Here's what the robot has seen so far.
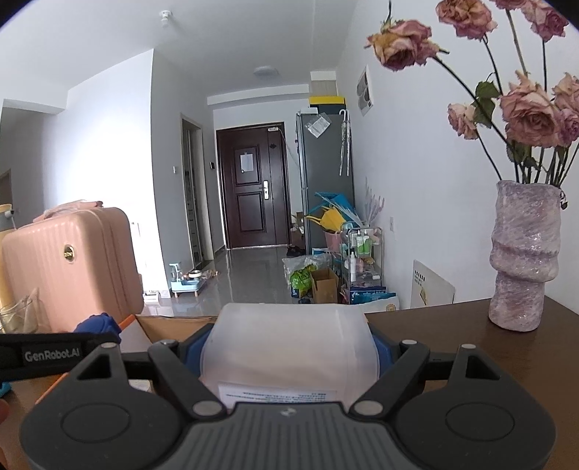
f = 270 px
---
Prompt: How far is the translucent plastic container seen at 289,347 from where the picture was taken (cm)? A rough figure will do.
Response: About 11 centimetres

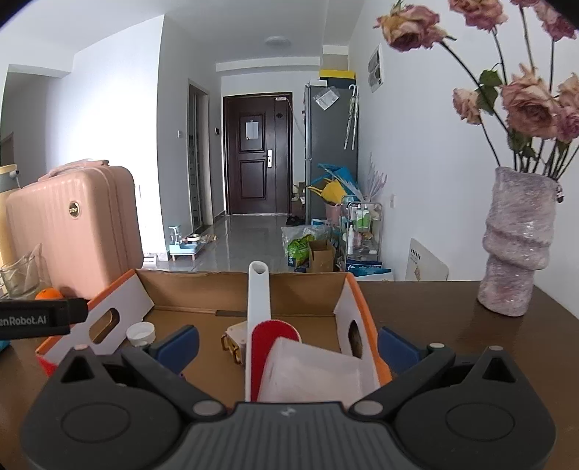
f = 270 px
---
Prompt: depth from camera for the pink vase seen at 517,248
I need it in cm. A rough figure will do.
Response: About 31 centimetres

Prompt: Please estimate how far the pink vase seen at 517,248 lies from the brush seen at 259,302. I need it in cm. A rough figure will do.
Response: About 39 centimetres

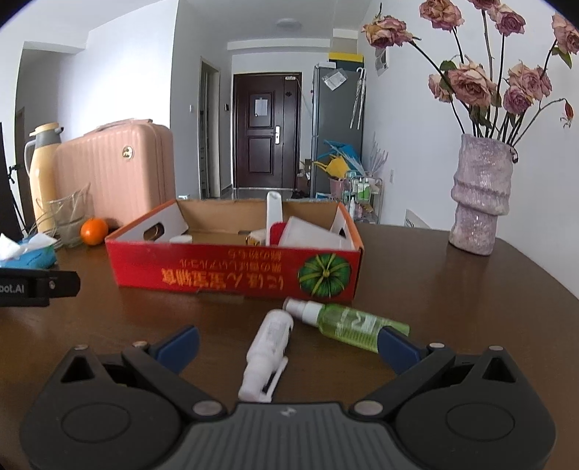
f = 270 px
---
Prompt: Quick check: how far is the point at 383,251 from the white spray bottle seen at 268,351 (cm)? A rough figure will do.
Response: About 33 centimetres

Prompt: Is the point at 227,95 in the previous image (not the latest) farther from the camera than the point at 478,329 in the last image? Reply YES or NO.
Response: YES

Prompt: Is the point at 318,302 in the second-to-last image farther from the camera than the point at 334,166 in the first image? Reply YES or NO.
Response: NO

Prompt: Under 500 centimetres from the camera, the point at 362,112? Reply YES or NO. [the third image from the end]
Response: YES

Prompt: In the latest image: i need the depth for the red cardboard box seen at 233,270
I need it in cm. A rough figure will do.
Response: About 31 centimetres

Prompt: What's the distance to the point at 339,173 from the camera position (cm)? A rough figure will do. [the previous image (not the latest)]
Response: About 243 centimetres

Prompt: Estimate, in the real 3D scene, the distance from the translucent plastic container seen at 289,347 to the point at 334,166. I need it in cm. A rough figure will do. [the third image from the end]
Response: About 288 centimetres

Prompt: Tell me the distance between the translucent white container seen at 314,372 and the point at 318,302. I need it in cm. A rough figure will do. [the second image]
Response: About 20 centimetres

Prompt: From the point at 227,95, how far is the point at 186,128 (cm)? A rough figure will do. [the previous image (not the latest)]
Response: About 156 centimetres

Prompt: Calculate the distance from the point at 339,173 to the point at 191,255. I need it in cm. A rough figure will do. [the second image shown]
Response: About 173 centimetres

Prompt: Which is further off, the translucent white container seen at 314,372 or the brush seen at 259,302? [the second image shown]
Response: The brush

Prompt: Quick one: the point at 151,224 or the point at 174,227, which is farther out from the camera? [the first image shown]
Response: The point at 174,227

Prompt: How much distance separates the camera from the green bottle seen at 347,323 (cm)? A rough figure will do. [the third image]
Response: About 24 centimetres

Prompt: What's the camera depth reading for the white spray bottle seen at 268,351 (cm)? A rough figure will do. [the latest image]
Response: About 20 centimetres

